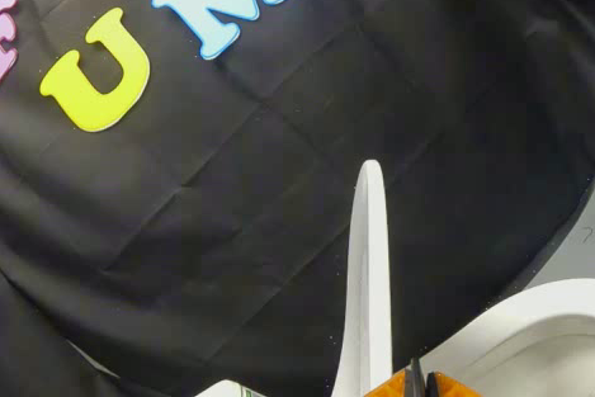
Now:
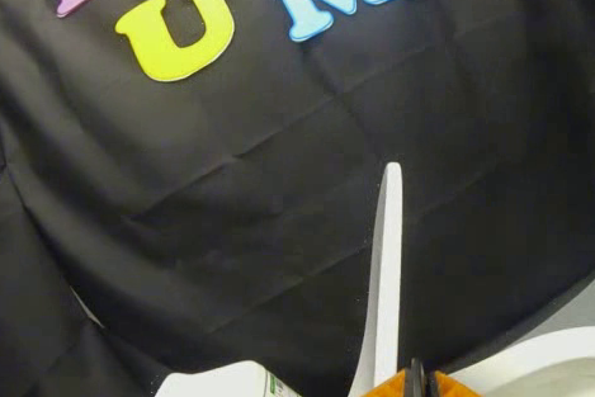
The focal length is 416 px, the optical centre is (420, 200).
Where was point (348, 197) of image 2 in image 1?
[299, 198]
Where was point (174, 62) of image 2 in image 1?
[102, 110]
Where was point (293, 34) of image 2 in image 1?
[205, 54]
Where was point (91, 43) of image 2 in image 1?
[23, 111]
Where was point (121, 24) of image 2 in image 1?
[44, 86]
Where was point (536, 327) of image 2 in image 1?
[527, 283]
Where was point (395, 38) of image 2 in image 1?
[305, 32]
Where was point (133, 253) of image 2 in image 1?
[119, 297]
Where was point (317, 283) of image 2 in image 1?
[298, 288]
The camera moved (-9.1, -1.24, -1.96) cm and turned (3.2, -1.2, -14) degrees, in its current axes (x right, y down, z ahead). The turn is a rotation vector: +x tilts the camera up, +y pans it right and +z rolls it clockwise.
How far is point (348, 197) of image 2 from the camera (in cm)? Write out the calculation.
Match in image 1: (299, 198)
Lens distortion: small
Without the rotation = (299, 198) rotated by (-3.2, 1.2, 14) degrees = (310, 193)
Shift in x = 310 - 348 = -38 px
Pixels from centre = 310 - 420 = -110 px
Depth = (focal length · move right - pixels from centre · move ahead) / shift = (416 · (-9.1) - (-110) · (-1.96)) / (-38) = (-3785.6 - 215.6) / (-38) = -4001.2 / (-38) = 105.3 cm
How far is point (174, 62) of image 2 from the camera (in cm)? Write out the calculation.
Match in image 1: (102, 110)
Lens distortion: too large to triangulate
Estimated depth ≈ 86.1 cm
